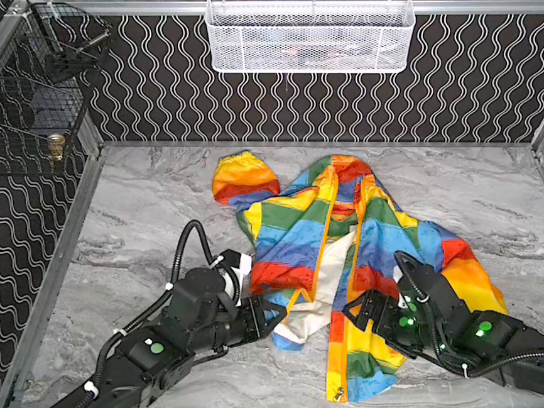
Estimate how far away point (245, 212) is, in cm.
100.8
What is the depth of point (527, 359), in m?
0.548
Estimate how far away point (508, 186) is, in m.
1.141
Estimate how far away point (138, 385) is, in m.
0.549
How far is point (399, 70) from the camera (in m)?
0.936
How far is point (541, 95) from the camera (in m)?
1.149
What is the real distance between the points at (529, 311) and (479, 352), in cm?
43.1
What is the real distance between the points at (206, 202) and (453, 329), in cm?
65.7
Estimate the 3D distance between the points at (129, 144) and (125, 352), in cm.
77.7
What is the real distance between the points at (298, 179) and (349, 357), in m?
0.437
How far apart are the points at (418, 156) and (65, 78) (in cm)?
83.5
